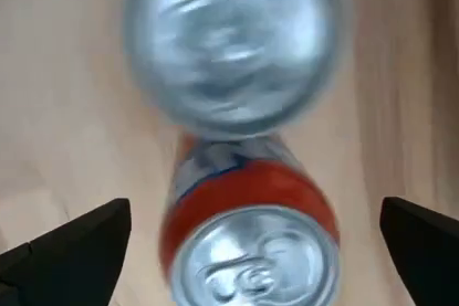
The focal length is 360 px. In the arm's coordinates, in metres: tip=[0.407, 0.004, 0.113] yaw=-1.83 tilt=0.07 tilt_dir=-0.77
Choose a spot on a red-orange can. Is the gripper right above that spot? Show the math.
Red-orange can: pixel (251, 246)
Where the gripper would land: (260, 204)
Error right in the picture ~ -0.003 m
Error up in the picture ~ -0.014 m
Picture right, in the arm's axes = (cos(yaw), sin(yaw)) = (cos(-1.83), sin(-1.83)) = (-0.256, -0.967)
Picture up, in the arm's axes = (-sin(yaw), cos(yaw)) = (0.967, -0.256)
Move = error right * picture right + error up * picture up = -0.003 * (-0.256, -0.967) + (-0.014) * (0.967, -0.256) = (-0.013, 0.006) m
Goal = tip + move = (0.407, 0.004) + (-0.013, 0.006) = (0.394, 0.010) m
Distance to move = sqrt((-0.013)**2 + 0.006**2) = 0.014 m
Lined up (within 0.02 m)? 0.014 < 0.02, so yes
